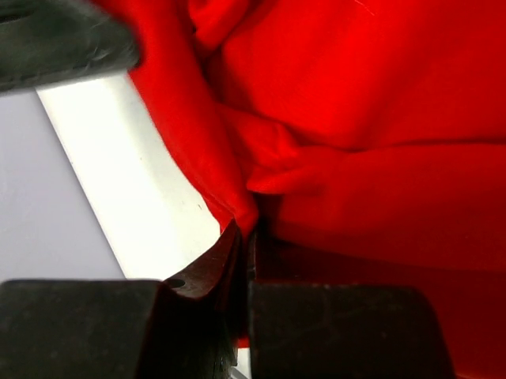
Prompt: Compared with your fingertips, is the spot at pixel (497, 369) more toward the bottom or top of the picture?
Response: The spot at pixel (497, 369) is nearer the bottom of the picture than the fingertips.

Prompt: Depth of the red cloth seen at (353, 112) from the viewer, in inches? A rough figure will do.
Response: Roughly 4 in from the viewpoint.

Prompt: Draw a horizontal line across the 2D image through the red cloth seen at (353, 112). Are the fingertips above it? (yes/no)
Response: No.

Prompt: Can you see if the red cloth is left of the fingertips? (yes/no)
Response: no

